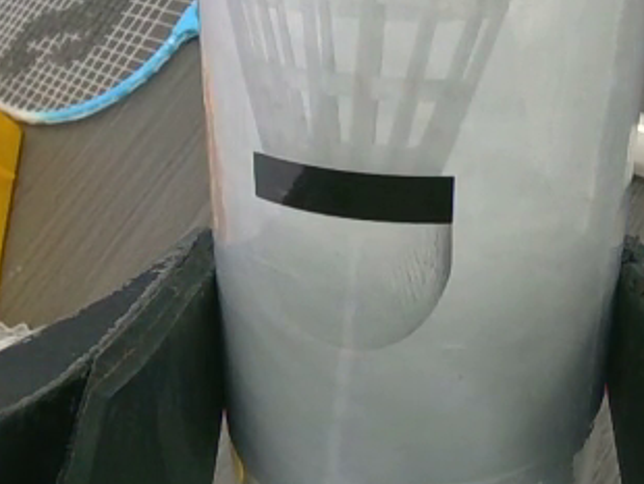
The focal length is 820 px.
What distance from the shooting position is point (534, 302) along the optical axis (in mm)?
103

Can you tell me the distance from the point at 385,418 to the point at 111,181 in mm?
418

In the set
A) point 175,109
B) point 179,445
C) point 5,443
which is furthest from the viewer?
point 175,109

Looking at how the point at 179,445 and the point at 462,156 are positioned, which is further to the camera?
the point at 179,445

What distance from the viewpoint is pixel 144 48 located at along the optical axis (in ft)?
1.74

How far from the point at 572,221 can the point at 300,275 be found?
0.115 feet

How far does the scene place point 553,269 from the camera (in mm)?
102

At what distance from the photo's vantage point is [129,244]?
474 millimetres

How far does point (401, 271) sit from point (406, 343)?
0.41 inches

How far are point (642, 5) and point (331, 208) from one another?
46mm

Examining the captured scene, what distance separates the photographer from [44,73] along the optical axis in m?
0.57

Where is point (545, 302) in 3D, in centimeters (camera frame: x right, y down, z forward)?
(2.9, 0.8, 10.4)

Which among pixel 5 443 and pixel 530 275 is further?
pixel 530 275

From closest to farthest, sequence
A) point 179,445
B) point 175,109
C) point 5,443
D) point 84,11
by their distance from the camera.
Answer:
1. point 5,443
2. point 179,445
3. point 175,109
4. point 84,11

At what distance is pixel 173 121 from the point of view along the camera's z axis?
1.629 feet

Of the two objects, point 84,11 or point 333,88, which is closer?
point 333,88

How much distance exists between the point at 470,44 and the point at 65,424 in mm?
55

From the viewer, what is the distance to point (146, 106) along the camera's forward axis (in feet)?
1.68

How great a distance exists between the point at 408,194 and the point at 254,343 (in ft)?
0.12

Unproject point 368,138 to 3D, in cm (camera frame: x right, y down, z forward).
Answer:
(0.5, -1.2, 9.3)

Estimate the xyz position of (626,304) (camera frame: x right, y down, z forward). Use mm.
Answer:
(45, 9, 117)

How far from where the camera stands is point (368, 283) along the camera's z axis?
0.334ft

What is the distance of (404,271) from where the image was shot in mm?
100
